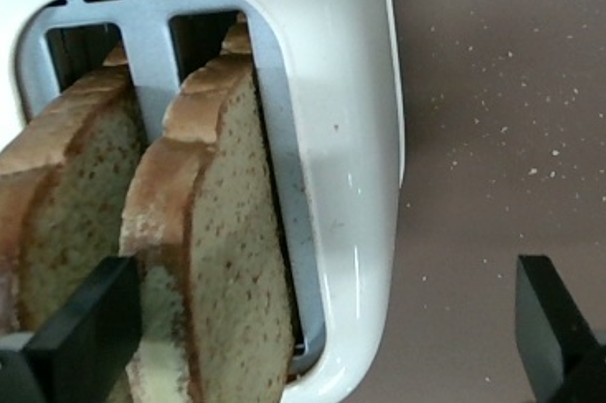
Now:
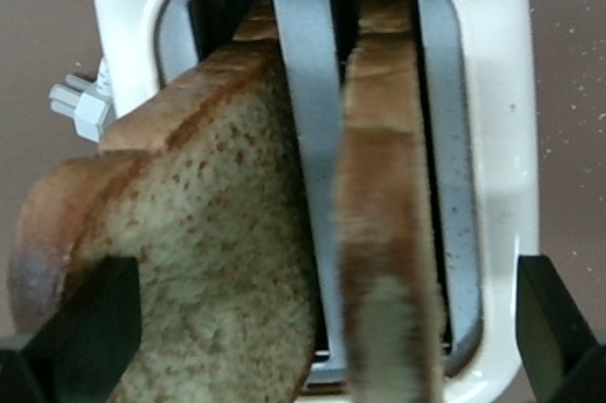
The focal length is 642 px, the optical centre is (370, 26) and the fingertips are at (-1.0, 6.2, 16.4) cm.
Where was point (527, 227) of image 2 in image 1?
[366, 237]
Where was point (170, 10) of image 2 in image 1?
[29, 41]
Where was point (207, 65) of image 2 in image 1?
[74, 89]
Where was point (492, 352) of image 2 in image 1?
[336, 353]
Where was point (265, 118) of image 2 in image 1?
[133, 132]
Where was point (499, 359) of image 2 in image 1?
[344, 359]
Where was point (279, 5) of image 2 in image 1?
[126, 35]
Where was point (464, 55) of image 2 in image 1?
[288, 78]
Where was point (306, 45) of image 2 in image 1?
[152, 69]
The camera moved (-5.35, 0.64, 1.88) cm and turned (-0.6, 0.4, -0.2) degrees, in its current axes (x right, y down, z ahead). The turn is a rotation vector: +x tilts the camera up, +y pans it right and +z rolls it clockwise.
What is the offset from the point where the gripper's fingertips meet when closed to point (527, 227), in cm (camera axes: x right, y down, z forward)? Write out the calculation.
Same point in image 1: (366, 237)
Lens distortion: small
With the camera's turn undone = (366, 237) rotated by (0.6, -0.4, 0.2) degrees = (361, 230)
Parallax in x = 361 - 527 = -166 px
Pixels from centre = 361 - 370 = -9 px
Depth = (focal length * move right - pixels from centre * move ahead) / parallax = (642 * (-5.35) - (-9) * 1.88) / (-166) = (-3434.7 - (-16.92)) / (-166) = -3417.78 / (-166) = 20.6 cm
Right of the camera = (x - centre x) * depth / focal length = (527 - 370) * 20.6 / 642 = 5.0 cm
Down from the camera = (y - centre y) * depth / focal length = (227 - 26) * 20.6 / 642 = 6.4 cm
Offset = (right, down, depth) - fingertips = (5.0, 6.4, 20.6) - (-1.0, 6.2, 16.4) = (6.0, 0.2, 4.2) cm
Would the fingertips close on that exact spot? no
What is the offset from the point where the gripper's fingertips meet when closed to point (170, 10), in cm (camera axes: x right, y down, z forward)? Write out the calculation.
Same point in image 1: (29, 41)
Lens distortion: small
With the camera's turn undone = (29, 41) rotated by (0.6, -0.4, 0.2) degrees = (23, 33)
Parallax in x = 23 - 170 = -147 px
Pixels from centre = 23 - 370 = -347 px
Depth = (focal length * move right - pixels from centre * move ahead) / parallax = (642 * (-5.35) - (-347) * 1.88) / (-147) = (-3434.7 - (-652.36)) / (-147) = -2782.34 / (-147) = 18.9 cm
Right of the camera = (x - centre x) * depth / focal length = (170 - 370) * 18.9 / 642 = -5.9 cm
Down from the camera = (y - centre y) * depth / focal length = (10 - 26) * 18.9 / 642 = -0.5 cm
Offset = (right, down, depth) - fingertips = (-5.9, -0.5, 18.9) - (-1.0, 6.2, 16.4) = (-4.9, -6.7, 2.5) cm
Would the fingertips close on that exact spot? no
